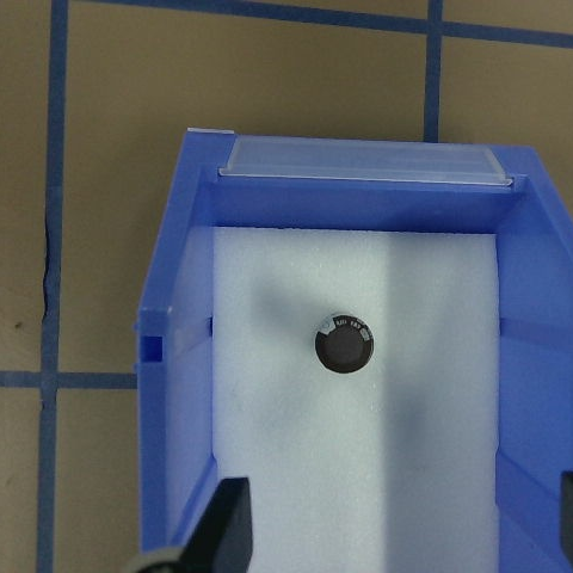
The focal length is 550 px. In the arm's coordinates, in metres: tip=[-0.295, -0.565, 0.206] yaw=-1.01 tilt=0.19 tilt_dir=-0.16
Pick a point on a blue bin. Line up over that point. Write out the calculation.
Blue bin: pixel (561, 316)
Where the gripper would land: (345, 394)
Gap right in the picture ≈ 0.106 m
Gap up in the picture ≈ 0.047 m
Picture right, in the arm's axes = (cos(yaw), sin(yaw)) = (cos(-1.01), sin(-1.01)) = (0.532, -0.847)
Picture up, in the arm's axes = (-sin(yaw), cos(yaw)) = (0.847, 0.532)
Move = gap right × picture right + gap up × picture up = 0.106 × (0.532, -0.847) + 0.047 × (0.847, 0.532) = (0.096, -0.065) m
Goal = tip + move = (-0.295, -0.565) + (0.096, -0.065) = (-0.199, -0.630) m
Length of the move = √(0.096² + (-0.065)²) = 0.116 m
Lined up before the move (within 0.02 m)? 0.116 ≥ 0.02, so no
